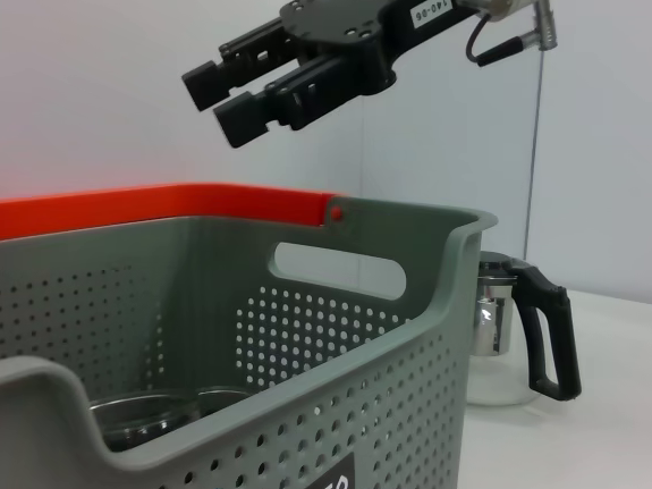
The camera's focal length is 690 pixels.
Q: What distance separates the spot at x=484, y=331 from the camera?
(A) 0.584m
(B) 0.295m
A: A
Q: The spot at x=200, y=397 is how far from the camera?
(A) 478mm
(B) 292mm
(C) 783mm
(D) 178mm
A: A
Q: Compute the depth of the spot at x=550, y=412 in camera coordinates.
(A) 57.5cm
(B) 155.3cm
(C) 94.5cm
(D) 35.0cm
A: A
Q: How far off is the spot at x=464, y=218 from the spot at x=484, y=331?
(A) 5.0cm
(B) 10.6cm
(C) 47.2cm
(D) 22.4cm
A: D
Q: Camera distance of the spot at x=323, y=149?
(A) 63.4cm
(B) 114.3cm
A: A
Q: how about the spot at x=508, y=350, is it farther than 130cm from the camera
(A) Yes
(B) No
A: B
